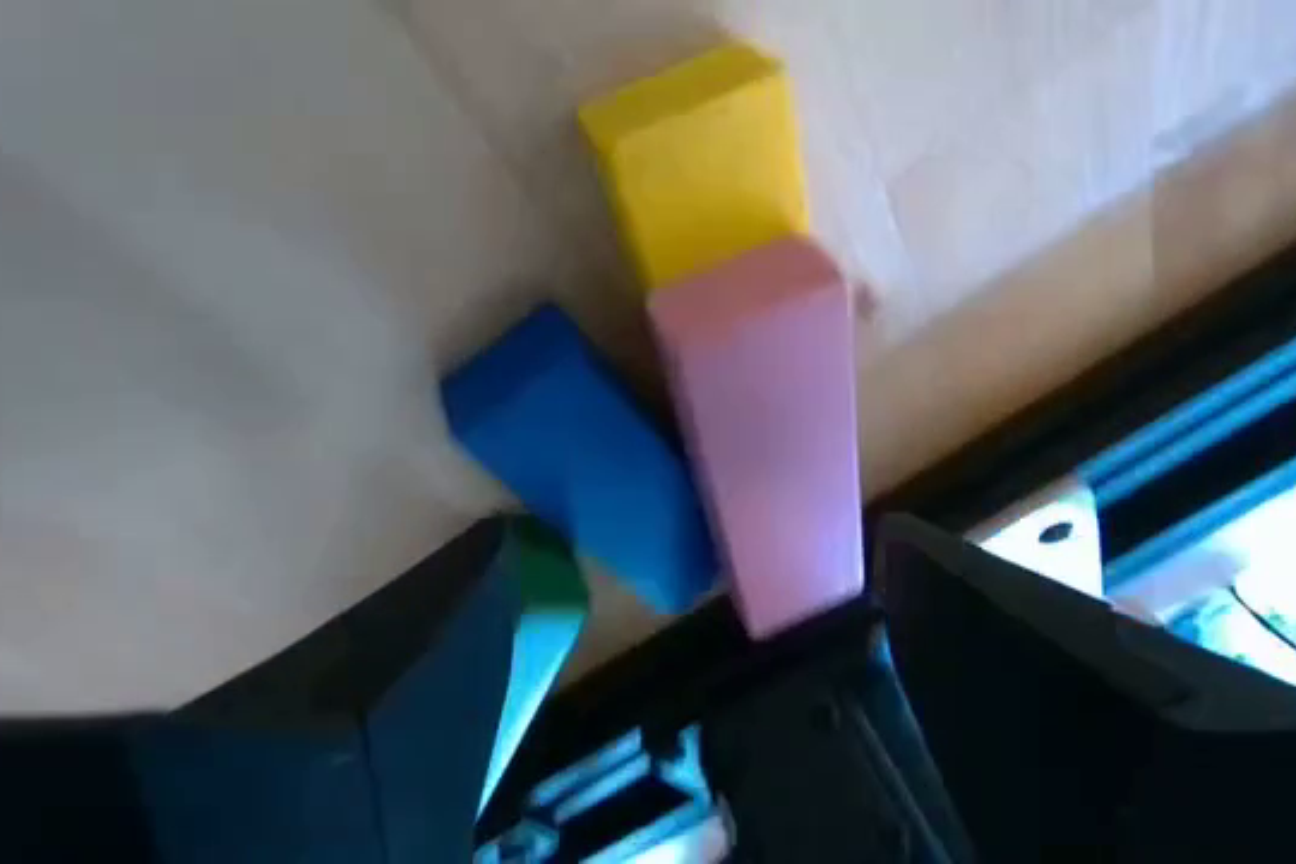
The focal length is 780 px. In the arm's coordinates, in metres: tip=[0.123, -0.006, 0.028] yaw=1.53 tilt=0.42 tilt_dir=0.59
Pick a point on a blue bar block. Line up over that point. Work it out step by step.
Blue bar block: pixel (546, 418)
Where the gripper would land: (644, 453)
Gap right in the image ≈ -0.015 m
Gap up in the image ≈ 0.009 m
Image right, in the arm's axes = (cos(yaw), sin(yaw)) = (cos(1.53), sin(1.53)) = (0.041, 0.999)
Image up, in the arm's axes = (-sin(yaw), cos(yaw)) = (-0.999, 0.041)
Move = gap right × image right + gap up × image up = -0.015 × (0.041, 0.999) + 0.009 × (-0.999, 0.041) = (-0.010, -0.015) m
Target = tip + move = (0.123, -0.006) + (-0.010, -0.015) = (0.113, -0.021) m
Length of the move = √((-0.010)² + (-0.015)²) = 0.018 m
Lined up before moving (within 0.02 m)? 0.018 < 0.02, so yes
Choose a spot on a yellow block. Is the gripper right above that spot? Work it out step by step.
Yellow block: pixel (694, 130)
Where the gripper would land: (644, 453)
Gap right in the image ≈ 0.005 m
Gap up in the image ≈ 0.051 m
Image right, in the arm's axes = (cos(yaw), sin(yaw)) = (cos(1.53), sin(1.53)) = (0.041, 0.999)
Image up, in the arm's axes = (-sin(yaw), cos(yaw)) = (-0.999, 0.041)
Move = gap right × image right + gap up × image up = 0.005 × (0.041, 0.999) + 0.051 × (-0.999, 0.041) = (-0.051, 0.007) m
Target = tip + move = (0.123, -0.006) + (-0.051, 0.007) = (0.072, 0.001) m
Length of the move = √((-0.051)² + 0.007²) = 0.051 m
Lined up (within 0.02 m)? 0.051 ≥ 0.02, so no
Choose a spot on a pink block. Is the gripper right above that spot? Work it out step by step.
Pink block: pixel (752, 322)
Where the gripper would land: (644, 453)
Gap right in the image ≈ 0.010 m
Gap up in the image ≈ 0.030 m
Image right, in the arm's axes = (cos(yaw), sin(yaw)) = (cos(1.53), sin(1.53)) = (0.041, 0.999)
Image up, in the arm's axes = (-sin(yaw), cos(yaw)) = (-0.999, 0.041)
Move = gap right × image right + gap up × image up = 0.010 × (0.041, 0.999) + 0.030 × (-0.999, 0.041) = (-0.030, 0.011) m
Target = tip + move = (0.123, -0.006) + (-0.030, 0.011) = (0.093, 0.005) m
Length of the move = √((-0.030)² + 0.011²) = 0.032 m
Lined up (within 0.02 m)? 0.032 ≥ 0.02, so no
